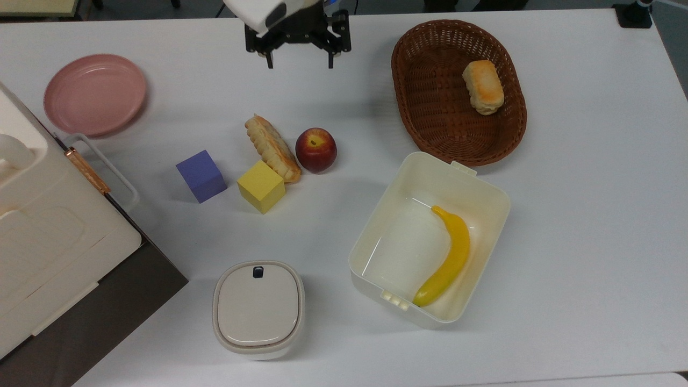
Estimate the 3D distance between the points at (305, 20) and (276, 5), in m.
0.071
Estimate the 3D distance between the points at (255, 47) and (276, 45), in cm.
3.3
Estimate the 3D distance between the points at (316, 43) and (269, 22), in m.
0.133
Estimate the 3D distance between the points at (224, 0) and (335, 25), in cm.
16.5
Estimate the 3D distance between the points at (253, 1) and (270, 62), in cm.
18.7
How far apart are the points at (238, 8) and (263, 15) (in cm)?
3.1
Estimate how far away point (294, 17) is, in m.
0.597
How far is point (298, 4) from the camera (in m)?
0.561
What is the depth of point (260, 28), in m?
0.552
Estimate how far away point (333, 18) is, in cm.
65.7
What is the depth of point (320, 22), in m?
0.648
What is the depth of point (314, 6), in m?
0.593
